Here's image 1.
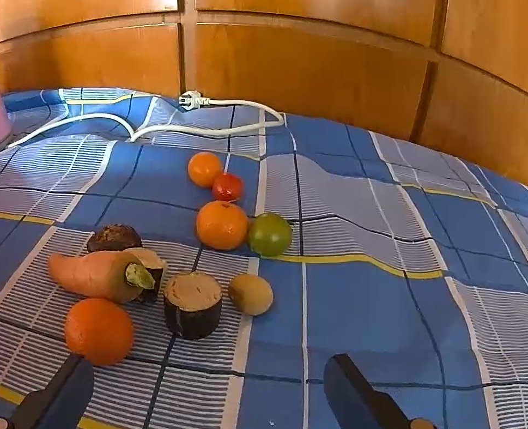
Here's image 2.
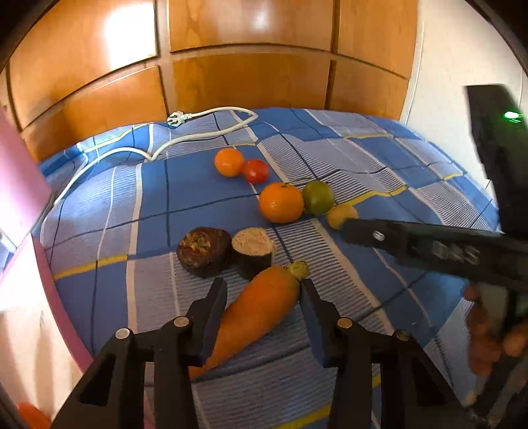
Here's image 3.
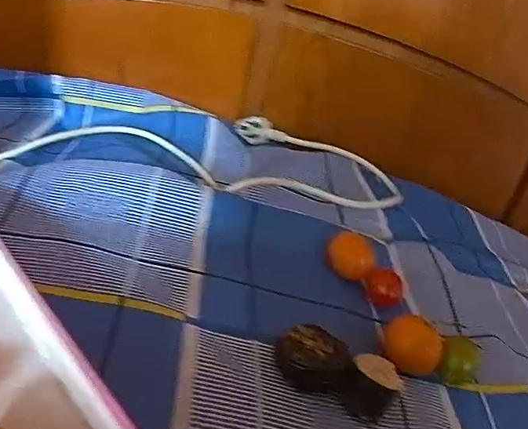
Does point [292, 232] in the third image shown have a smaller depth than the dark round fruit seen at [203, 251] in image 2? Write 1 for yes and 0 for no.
0
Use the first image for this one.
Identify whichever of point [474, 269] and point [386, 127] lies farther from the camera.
point [386, 127]
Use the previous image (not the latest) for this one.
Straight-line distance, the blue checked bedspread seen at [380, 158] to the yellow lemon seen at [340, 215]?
8 in
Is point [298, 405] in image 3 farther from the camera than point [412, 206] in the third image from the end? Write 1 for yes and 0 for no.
0
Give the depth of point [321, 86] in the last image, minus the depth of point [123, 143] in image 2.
9 in
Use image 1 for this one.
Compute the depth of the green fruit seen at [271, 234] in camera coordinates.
10 in
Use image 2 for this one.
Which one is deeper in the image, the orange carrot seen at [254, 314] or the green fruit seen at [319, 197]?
the green fruit
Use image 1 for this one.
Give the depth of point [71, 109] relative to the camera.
19 in
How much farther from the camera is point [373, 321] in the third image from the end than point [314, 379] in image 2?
5 in
